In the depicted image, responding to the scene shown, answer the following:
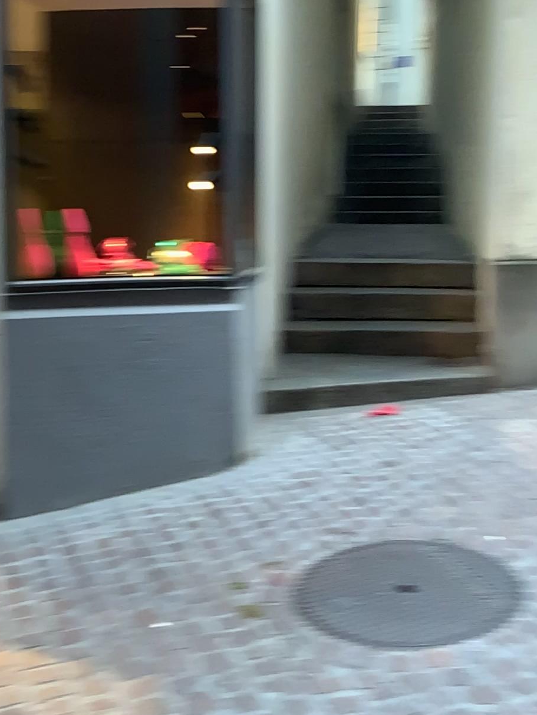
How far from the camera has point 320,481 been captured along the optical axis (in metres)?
3.97

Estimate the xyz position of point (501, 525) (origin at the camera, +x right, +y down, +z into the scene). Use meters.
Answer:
(0.83, 0.60, 3.39)

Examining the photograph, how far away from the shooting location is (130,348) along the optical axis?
4.09m

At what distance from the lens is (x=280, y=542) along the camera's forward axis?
133 inches

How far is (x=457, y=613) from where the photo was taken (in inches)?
111

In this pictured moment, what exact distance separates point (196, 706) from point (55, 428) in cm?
180

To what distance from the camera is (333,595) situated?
117 inches

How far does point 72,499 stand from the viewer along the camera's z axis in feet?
13.3

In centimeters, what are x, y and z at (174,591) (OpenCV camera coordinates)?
(-30, 74, 308)

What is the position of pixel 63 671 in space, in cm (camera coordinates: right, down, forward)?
(-56, 86, 267)

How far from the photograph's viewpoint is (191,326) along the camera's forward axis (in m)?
4.19

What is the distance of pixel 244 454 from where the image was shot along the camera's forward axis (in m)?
4.43

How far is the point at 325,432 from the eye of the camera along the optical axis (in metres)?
4.64
